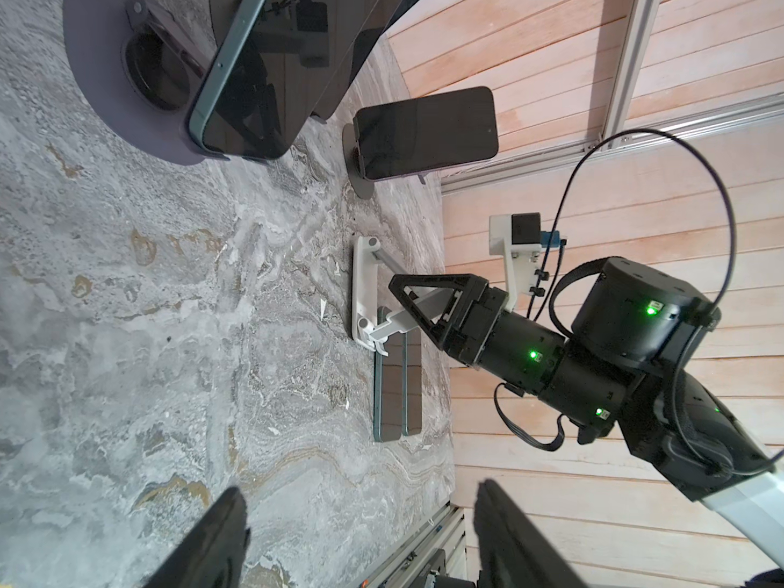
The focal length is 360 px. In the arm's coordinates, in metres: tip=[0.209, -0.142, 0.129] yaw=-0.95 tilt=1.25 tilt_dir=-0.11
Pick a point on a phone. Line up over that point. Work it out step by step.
Phone: pixel (430, 132)
Spot straight below the gripper: (82, 479)
Error right in the image ≈ 0.218 m
Error up in the image ≈ 0.289 m
Image right, in the arm's axes = (cos(yaw), sin(yaw)) = (cos(-0.95), sin(-0.95)) = (0.582, -0.813)
Image up, in the arm's axes = (-sin(yaw), cos(yaw)) = (0.813, 0.582)
Move = error right × image right + error up × image up = 0.218 × (0.582, -0.813) + 0.289 × (0.813, 0.582) = (0.362, -0.009) m
Target = tip + move = (0.209, -0.142) + (0.362, -0.009) = (0.571, -0.151) m
Distance to move = √(0.362² + (-0.009)²) = 0.362 m
Already lined up (within 0.02 m)? 0.362 ≥ 0.02, so no
